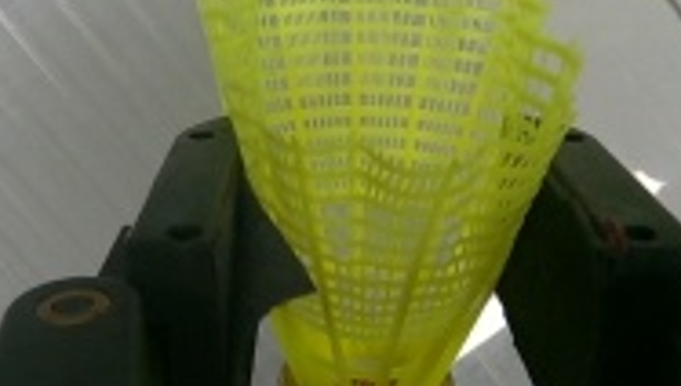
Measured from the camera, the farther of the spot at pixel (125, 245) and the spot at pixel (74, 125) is the spot at pixel (74, 125).
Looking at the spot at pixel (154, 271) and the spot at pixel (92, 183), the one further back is the spot at pixel (92, 183).
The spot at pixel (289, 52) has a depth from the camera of 4in.
